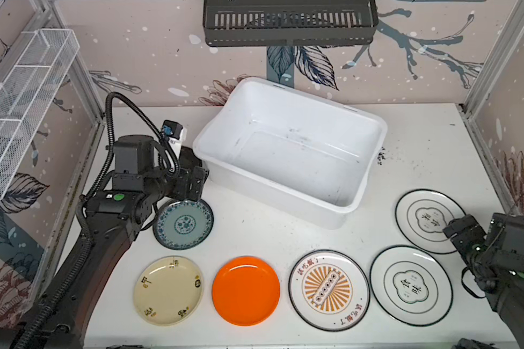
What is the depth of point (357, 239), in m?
0.954
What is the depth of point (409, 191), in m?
1.019
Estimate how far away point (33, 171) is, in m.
0.963
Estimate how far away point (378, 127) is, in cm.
100.2
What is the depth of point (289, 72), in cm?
118.3
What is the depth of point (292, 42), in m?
0.907
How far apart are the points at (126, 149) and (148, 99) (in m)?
0.652
